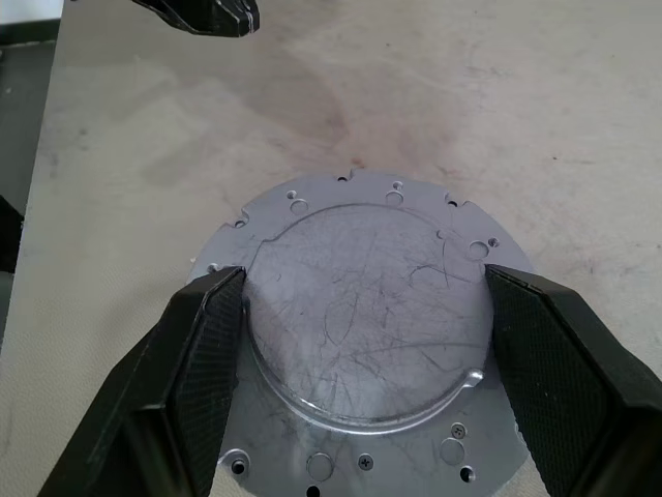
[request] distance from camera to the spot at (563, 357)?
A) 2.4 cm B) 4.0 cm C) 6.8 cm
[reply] C
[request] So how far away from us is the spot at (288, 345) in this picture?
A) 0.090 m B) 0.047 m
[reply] A
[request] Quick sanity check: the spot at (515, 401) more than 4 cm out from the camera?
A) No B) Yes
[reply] B
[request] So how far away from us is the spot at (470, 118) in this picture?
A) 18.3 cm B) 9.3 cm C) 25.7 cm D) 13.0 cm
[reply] A
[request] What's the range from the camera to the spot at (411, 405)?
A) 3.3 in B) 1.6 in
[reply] A
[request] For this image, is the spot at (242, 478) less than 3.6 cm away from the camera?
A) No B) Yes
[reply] A
